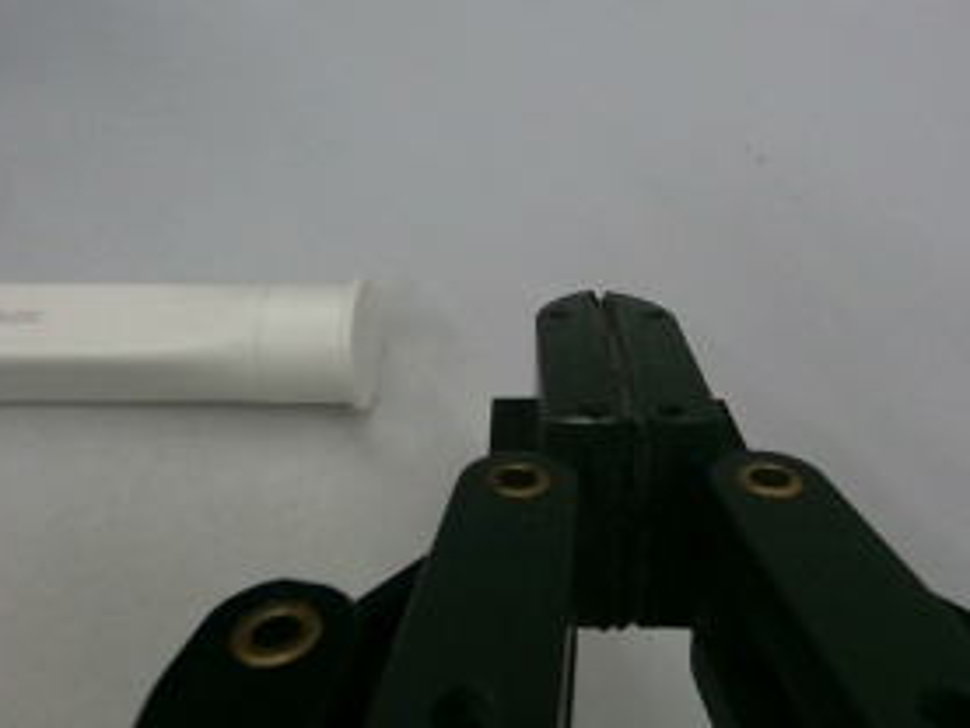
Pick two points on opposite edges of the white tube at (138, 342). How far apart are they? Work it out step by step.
True size ≈ 2.3 cm
Edges: (138, 285), (138, 400)
Size in pixels = 400 − 285 = 115 px
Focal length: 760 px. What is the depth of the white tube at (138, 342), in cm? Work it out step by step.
Depth = focal length × true size ÷ size in pixels = 760 × 2.3 ÷ 115 = 15.2 cm
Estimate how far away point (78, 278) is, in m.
0.178
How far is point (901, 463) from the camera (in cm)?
15.5
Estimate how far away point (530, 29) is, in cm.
23.8
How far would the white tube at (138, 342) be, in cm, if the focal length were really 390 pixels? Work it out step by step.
Depth = focal length × true size ÷ size in pixels = 390 × 2.3 ÷ 115 = 7.8 cm
